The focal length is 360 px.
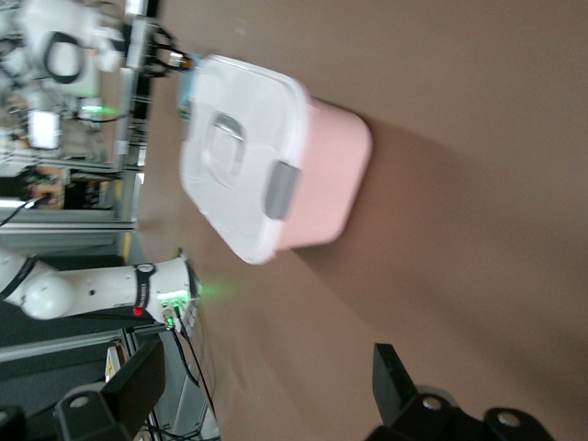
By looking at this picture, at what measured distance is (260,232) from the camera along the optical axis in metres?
0.433

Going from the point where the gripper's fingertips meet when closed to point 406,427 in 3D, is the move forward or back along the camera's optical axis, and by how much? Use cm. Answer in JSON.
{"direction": "back", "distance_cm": 7.1}

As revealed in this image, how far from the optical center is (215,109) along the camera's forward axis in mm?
540

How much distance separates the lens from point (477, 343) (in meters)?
0.373

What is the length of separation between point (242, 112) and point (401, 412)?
0.430m

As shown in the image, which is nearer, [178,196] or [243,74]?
[243,74]

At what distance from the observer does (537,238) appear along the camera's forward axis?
330mm

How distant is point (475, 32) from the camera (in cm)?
37.9

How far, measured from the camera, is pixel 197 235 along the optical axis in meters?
1.002

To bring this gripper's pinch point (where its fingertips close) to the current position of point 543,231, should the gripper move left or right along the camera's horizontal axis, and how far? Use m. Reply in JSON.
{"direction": "right", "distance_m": 0.240}

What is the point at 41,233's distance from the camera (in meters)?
1.447

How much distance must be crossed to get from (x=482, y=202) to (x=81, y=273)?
941 millimetres

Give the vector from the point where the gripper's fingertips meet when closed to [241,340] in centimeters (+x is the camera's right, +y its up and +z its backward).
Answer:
(-11.2, -20.4, -62.7)

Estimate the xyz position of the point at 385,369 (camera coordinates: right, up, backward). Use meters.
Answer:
(0.032, -0.053, -0.127)

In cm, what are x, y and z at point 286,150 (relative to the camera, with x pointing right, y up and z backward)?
(-1.1, 7.9, -39.2)

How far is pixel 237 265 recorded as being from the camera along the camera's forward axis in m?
0.807

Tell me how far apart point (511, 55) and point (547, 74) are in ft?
0.140

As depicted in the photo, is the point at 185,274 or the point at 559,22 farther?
the point at 185,274

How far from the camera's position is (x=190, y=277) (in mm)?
1037

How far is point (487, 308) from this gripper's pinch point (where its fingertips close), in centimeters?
29.2

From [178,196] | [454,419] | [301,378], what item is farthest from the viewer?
[178,196]

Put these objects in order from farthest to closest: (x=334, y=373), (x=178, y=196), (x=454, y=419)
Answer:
(x=178, y=196), (x=334, y=373), (x=454, y=419)

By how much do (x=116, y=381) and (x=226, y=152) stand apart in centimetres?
42.4

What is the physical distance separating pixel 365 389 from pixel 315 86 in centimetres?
47.4

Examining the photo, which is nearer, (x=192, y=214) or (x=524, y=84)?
(x=524, y=84)

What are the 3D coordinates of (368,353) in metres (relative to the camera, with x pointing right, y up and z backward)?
(0.101, -0.182, -0.492)

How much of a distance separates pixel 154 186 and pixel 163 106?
0.300m
